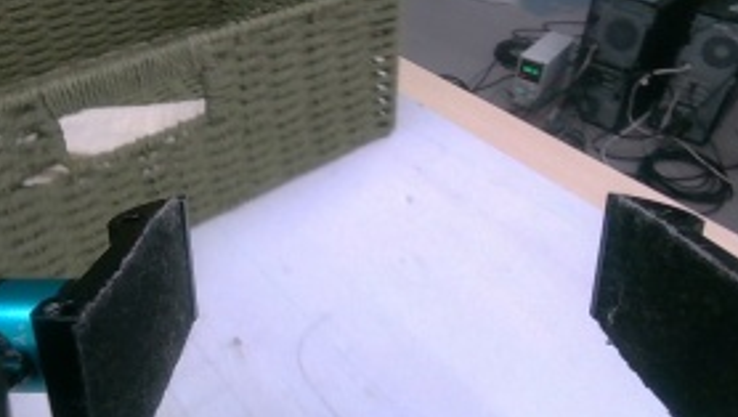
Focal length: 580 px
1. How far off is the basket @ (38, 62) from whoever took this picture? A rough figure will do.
0.49m from the camera.
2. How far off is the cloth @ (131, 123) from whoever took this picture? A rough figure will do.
0.41m from the camera.
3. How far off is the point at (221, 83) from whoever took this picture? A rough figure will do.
0.33m from the camera.
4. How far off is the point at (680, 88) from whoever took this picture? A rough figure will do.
1.54m from the camera.
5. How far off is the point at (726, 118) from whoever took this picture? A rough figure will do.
1.71m from the camera.
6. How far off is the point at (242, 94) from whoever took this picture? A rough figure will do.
0.35m from the camera.
